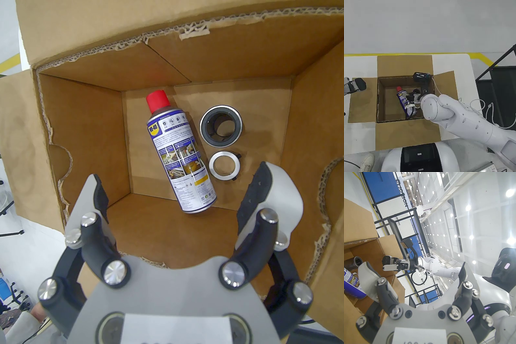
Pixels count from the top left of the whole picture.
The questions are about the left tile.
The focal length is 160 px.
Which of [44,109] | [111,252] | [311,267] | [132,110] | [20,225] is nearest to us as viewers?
[111,252]

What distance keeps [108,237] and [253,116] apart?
24.5cm

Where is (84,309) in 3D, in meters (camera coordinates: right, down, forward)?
(-0.029, 0.046, 0.051)

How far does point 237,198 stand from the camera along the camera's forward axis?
0.902ft

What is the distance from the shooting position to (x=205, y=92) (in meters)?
0.243

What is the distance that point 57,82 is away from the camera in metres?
0.196

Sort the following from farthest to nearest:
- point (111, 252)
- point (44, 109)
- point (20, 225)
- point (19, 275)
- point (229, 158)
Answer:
point (19, 275)
point (20, 225)
point (229, 158)
point (44, 109)
point (111, 252)

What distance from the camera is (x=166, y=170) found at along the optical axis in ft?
0.819

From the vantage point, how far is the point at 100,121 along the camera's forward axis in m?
0.265

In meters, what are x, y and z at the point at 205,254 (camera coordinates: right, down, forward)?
(0.042, 0.104, 0.194)

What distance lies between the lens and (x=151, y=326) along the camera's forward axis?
46mm

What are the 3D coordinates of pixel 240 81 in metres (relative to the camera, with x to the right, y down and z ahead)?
(0.101, -0.135, 0.218)

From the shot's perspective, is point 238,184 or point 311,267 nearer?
point 311,267

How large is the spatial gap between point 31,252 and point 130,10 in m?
2.972

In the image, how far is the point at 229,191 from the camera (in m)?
0.277

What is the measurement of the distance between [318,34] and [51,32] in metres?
0.223

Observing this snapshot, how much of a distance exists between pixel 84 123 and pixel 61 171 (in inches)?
3.06

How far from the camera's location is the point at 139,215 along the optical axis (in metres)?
0.282

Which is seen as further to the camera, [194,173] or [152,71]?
[194,173]

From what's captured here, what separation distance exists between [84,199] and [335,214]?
0.173 m

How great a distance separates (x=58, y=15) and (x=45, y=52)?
0.041m

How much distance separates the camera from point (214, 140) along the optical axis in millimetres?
197

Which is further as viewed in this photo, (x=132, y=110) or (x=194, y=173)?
(x=132, y=110)
